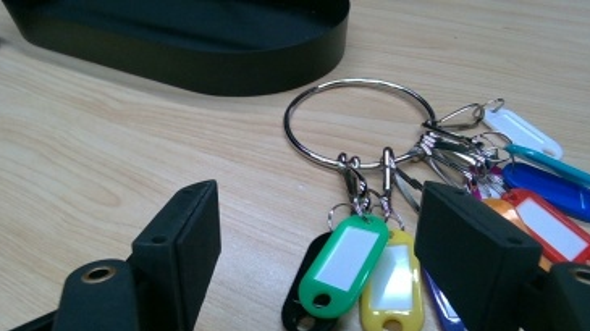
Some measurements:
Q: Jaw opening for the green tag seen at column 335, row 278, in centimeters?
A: ~2.0 cm
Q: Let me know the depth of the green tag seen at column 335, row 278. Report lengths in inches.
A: ~4.9 in
